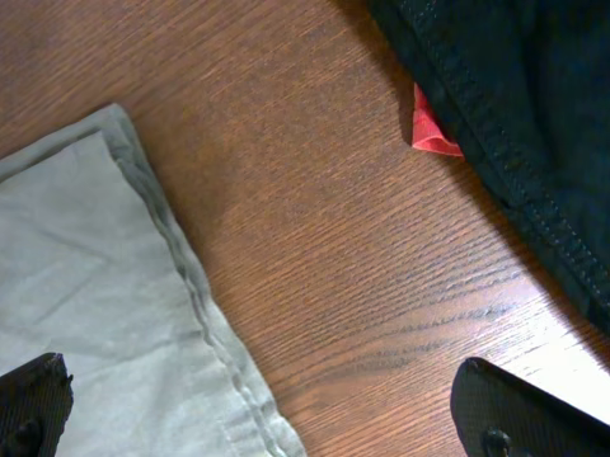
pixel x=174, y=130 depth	20 cm
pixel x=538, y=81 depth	18 cm
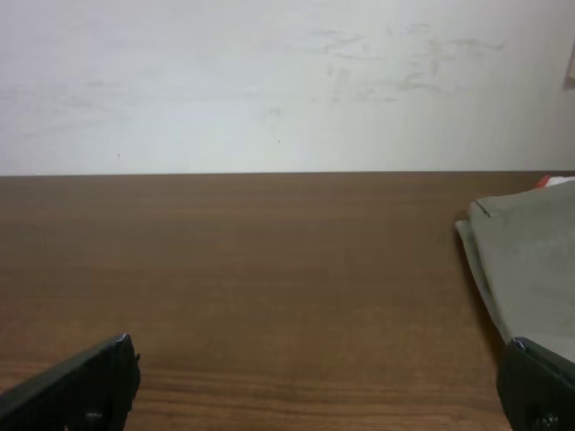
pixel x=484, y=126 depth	56 cm
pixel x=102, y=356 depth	8 cm
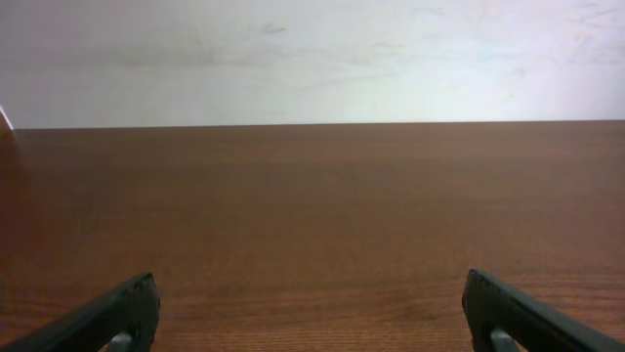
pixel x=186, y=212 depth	39 cm
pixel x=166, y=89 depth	58 cm
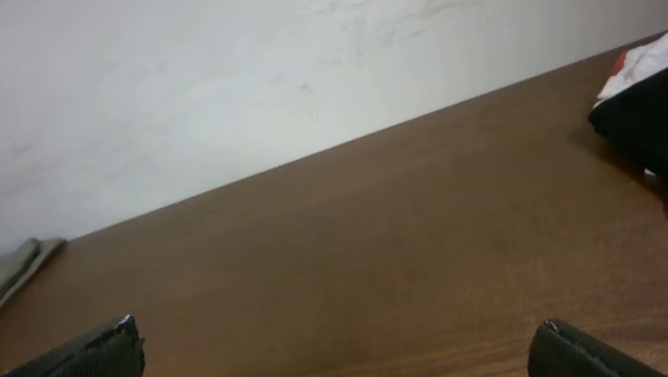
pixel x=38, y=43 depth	57 cm
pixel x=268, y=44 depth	56 cm
